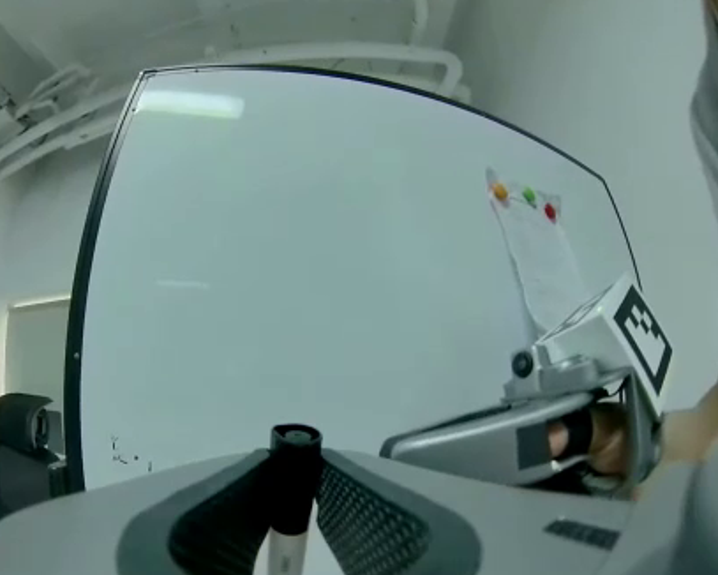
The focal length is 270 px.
Determine the distance from point (217, 163) to point (126, 196). Measure in centimetres. Roughly is fine. 11
distance camera point (468, 295)
Measure in centimetres. Roughly is fine. 33
Checking: how far is point (217, 163) from my camera right now? Measure in centimetres. Roughly is fine. 27
How far does the camera sit from point (230, 92)? Measure in centimetres. Roughly is fine. 31
Which one is more in the foreground, point (418, 129) or point (131, 166)? point (131, 166)
what depth is point (126, 196) at
Measure in centimetres. Roughly is fine. 22
How far off is point (122, 500) from whoever took this picture? Measure in centimetres. Roughly is fine. 4
how far is point (131, 166) from point (122, 500) in real life
Measure in centimetres. Roughly is fine. 35
